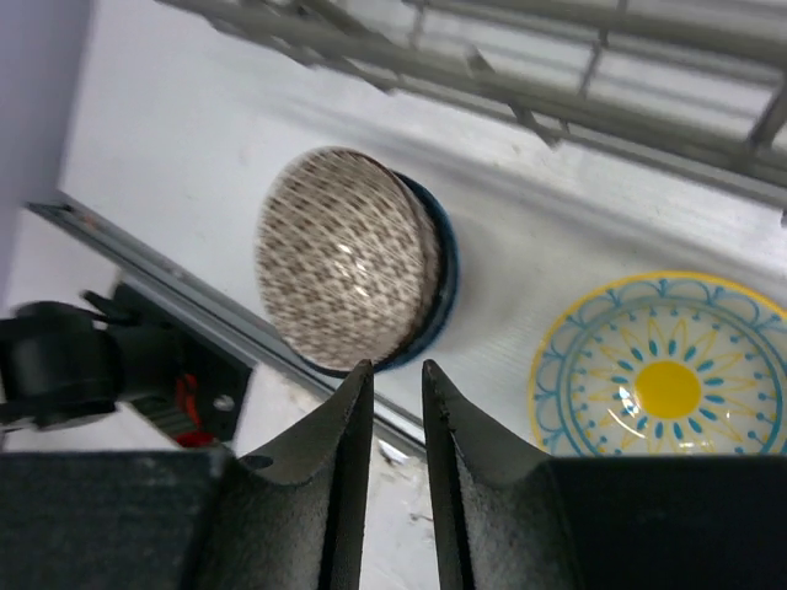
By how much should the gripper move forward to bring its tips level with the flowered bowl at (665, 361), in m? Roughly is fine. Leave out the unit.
0.06
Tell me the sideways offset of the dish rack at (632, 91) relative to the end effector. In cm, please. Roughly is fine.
right: 12
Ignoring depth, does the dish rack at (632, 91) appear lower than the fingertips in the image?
no
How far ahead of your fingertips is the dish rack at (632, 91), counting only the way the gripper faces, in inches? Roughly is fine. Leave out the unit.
7
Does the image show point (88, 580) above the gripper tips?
no
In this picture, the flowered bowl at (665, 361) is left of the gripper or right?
right
